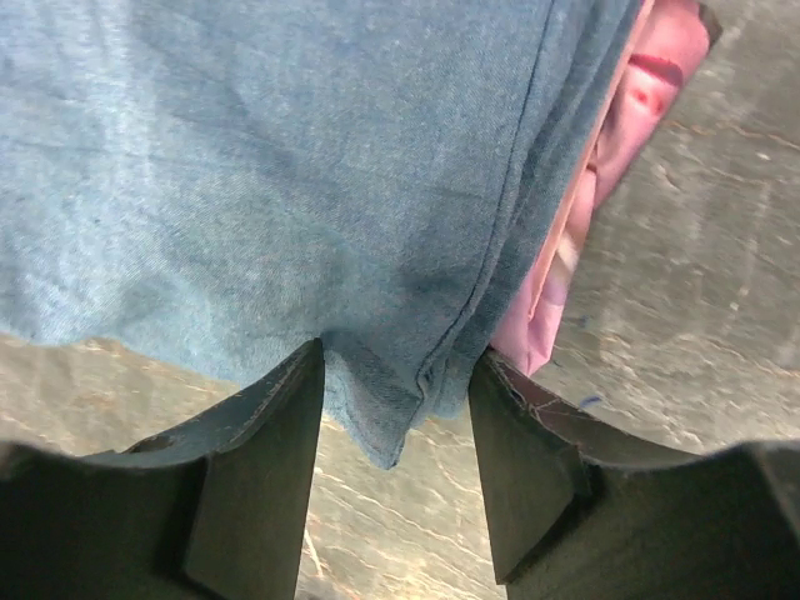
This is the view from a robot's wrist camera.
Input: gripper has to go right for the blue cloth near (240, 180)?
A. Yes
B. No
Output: B. No
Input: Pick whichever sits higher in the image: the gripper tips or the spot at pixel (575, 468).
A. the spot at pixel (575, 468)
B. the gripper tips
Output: B. the gripper tips
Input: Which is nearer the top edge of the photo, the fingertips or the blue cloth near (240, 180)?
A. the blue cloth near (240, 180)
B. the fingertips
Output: A. the blue cloth near (240, 180)
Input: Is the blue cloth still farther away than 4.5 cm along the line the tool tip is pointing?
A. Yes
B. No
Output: B. No
